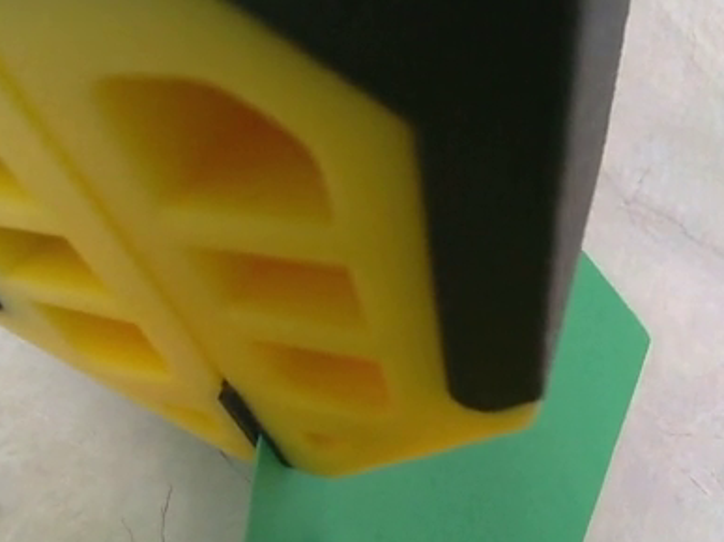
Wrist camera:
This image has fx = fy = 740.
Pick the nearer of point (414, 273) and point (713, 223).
Point (414, 273)
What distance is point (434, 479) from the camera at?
118 mm
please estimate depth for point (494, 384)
48 mm
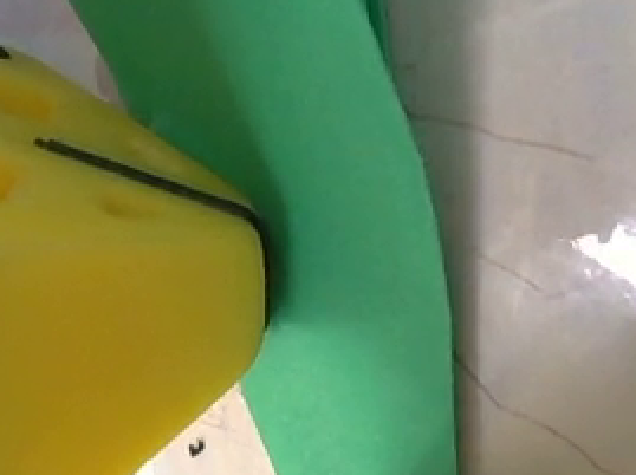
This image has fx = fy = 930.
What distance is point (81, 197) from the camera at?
77 mm
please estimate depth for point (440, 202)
77 mm
